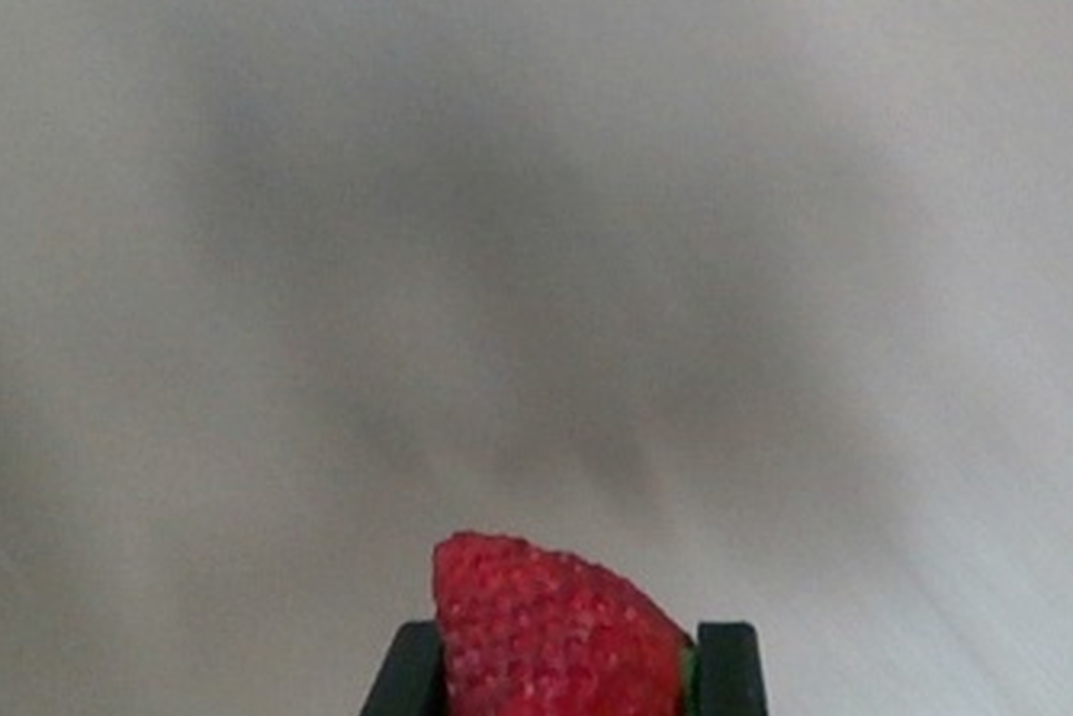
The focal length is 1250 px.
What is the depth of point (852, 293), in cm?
22.4
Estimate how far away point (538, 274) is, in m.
0.227
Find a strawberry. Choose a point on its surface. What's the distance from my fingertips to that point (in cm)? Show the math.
Where the fingertips would meet: at (578, 691), depth ≈ 16.4 cm
Strawberry: at (570, 675), depth ≈ 13.7 cm
Forward = object depth − fingertip depth = 13.7 − 16.4 = -2.7 cm
Right of the fingertips ≈ 0.1 cm
Down from the fingertips ≈ -1.1 cm
Straight-line distance = √(forward² + right² + down²) = √((-2.7)² + 0.1² + (-1.1)²) = 2.9 cm
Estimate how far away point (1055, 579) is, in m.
0.218
